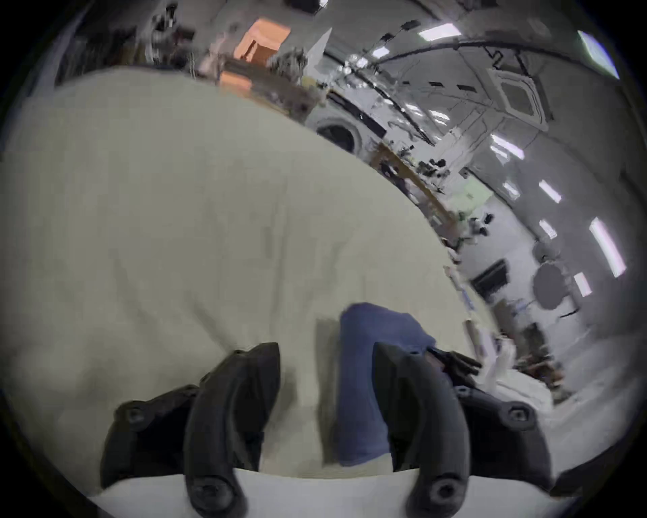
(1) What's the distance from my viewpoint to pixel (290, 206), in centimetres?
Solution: 27.7 cm
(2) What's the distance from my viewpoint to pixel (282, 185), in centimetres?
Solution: 29.7 cm
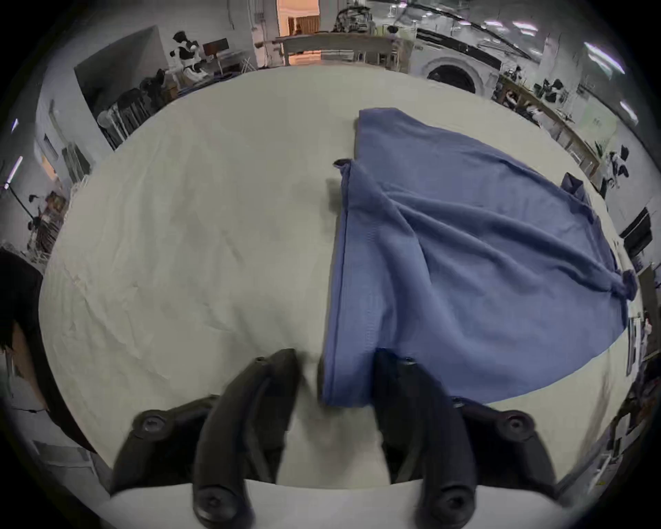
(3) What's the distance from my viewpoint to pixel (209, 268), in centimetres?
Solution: 12.9 cm
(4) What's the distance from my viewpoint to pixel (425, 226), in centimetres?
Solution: 17.3 cm
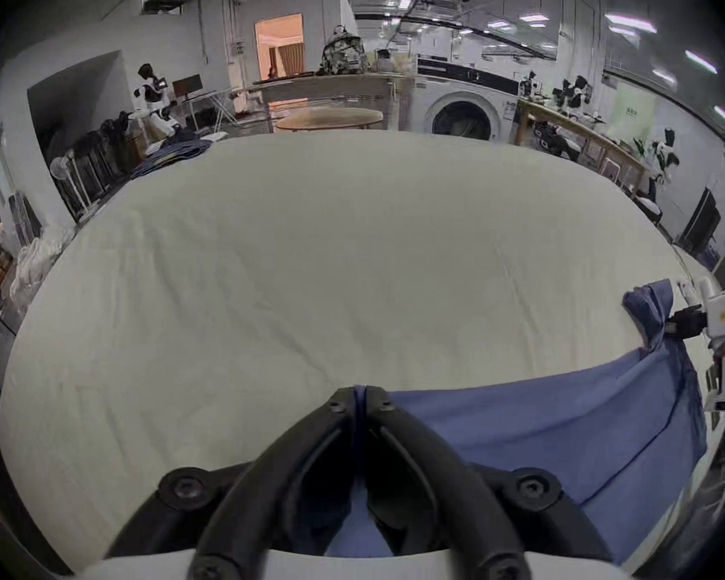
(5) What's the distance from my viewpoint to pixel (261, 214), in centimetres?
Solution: 32.7 cm
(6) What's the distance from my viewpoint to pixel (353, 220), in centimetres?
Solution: 32.1 cm
